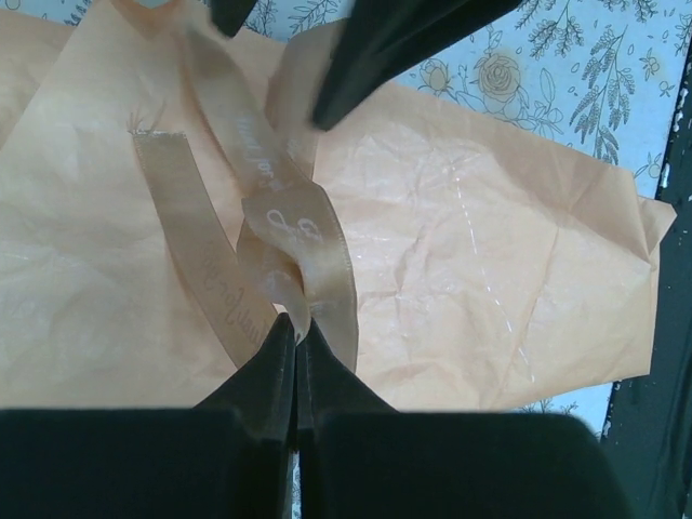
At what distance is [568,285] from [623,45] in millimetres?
155

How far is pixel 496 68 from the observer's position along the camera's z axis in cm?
28.8

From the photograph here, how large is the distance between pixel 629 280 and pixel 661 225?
39 mm

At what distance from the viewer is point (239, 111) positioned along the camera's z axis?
0.699ft

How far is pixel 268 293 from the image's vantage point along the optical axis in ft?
0.451

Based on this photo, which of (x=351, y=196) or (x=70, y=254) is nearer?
(x=70, y=254)

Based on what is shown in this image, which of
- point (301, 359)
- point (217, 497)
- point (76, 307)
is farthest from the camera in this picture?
point (76, 307)

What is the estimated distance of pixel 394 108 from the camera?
246 millimetres

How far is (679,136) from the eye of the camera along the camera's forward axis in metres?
0.305

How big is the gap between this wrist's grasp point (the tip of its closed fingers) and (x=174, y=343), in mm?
76

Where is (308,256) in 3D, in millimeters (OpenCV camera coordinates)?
(-11, -1, 129)

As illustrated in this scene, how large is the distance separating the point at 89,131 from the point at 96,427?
0.200m

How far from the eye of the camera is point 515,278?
259 mm

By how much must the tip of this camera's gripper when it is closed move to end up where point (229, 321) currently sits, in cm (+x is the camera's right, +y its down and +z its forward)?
(-3.1, 0.4, 3.2)

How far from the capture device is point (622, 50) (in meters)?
0.298

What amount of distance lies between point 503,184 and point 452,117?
1.79 inches

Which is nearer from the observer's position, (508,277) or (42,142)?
(42,142)

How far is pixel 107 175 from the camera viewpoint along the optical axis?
195 mm

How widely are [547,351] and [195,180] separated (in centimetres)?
20.9

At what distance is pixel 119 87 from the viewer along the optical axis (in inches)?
7.97

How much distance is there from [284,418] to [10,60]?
0.226 m

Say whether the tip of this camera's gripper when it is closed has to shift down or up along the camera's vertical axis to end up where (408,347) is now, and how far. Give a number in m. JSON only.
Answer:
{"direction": "down", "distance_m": 0.025}

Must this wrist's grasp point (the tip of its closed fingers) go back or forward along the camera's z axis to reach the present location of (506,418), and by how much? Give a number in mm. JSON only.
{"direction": "back", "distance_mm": 114}

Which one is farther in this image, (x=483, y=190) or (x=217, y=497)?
(x=483, y=190)

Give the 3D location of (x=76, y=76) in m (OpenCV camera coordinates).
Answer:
(-0.118, -0.080, 0.193)

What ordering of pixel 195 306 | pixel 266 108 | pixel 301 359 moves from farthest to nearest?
pixel 266 108, pixel 195 306, pixel 301 359

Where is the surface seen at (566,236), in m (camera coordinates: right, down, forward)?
(0.120, -0.013, 0.265)
